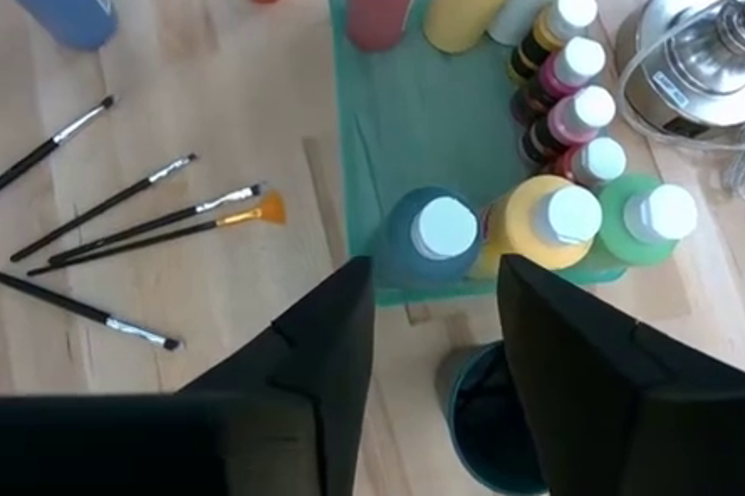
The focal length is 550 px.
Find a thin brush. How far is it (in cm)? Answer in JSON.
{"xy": [270, 211], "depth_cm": 39.9}
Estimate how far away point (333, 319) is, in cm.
7.5
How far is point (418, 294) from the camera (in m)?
0.395
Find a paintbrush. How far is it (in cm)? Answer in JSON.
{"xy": [51, 144], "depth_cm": 38.5}
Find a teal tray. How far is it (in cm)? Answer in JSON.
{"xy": [427, 124], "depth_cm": 42.9}
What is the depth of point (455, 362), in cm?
39.5
